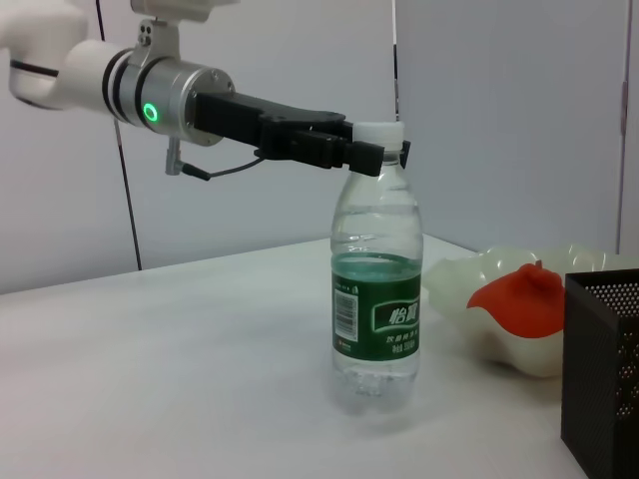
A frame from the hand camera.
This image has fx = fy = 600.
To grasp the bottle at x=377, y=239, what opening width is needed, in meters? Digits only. 0.060
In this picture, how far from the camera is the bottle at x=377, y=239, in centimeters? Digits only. 39.0
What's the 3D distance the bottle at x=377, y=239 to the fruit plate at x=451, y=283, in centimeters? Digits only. 19.6
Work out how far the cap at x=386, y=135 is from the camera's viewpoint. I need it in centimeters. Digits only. 38.2
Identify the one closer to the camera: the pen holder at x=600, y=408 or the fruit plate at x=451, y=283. pen holder
